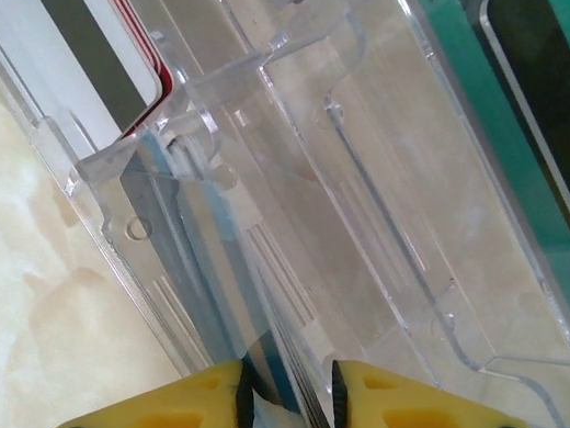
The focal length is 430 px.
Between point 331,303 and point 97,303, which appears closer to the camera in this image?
point 97,303

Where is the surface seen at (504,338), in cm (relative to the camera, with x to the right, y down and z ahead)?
(9.4, 5.3, 18.1)

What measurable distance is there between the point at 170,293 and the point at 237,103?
6.5 centimetres

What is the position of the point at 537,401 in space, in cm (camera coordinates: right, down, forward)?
(11.1, 8.2, 18.5)

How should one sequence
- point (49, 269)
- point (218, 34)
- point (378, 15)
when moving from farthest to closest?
point (378, 15)
point (218, 34)
point (49, 269)

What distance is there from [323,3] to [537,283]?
0.150 m

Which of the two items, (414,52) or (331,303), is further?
(414,52)

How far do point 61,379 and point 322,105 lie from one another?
120mm

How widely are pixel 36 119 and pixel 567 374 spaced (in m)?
0.234

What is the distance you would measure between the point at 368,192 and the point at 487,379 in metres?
0.094

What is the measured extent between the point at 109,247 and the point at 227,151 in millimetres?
47

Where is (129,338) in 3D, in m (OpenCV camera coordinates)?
(-0.045, 0.036, 0.126)

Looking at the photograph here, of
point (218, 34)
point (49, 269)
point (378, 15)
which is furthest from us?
point (378, 15)

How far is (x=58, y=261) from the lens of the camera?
0.397ft

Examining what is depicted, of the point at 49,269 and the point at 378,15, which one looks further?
the point at 378,15

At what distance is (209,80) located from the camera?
0.467 feet

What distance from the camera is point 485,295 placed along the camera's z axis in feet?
0.587

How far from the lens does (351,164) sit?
0.160m

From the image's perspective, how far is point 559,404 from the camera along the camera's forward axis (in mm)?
189

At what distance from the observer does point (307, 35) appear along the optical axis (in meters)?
0.158

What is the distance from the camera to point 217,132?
142 millimetres

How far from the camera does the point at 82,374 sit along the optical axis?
0.395ft

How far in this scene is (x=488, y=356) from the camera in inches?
6.98
